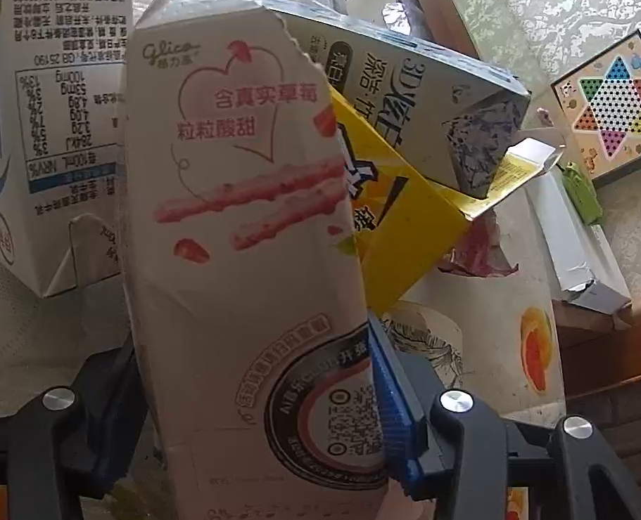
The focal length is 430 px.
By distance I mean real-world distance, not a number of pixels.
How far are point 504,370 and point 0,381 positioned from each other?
0.278 m

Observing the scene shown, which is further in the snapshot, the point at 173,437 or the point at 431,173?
the point at 431,173

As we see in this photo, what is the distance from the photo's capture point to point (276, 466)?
83 millimetres

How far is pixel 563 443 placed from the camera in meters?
0.068

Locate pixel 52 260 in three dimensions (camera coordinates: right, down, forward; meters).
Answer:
(-0.065, 0.002, 0.091)

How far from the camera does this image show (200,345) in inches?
3.04

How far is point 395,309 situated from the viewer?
0.166 metres

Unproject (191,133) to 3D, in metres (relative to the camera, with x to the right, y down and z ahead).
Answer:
(-0.023, -0.023, 0.072)

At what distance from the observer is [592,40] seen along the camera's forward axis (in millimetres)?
840

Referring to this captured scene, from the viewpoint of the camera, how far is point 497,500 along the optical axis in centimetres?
5.7

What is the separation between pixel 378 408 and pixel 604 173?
3.109 ft

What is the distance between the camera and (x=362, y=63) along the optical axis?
0.150 meters

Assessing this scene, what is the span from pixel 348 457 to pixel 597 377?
0.822 m

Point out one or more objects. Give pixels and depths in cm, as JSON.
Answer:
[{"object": "pink box", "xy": [252, 230], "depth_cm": 7.7}]

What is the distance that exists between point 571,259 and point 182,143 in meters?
0.619

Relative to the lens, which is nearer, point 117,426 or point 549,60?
point 117,426

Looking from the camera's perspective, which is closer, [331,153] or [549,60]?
[331,153]

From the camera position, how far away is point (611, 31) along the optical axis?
2.599 feet
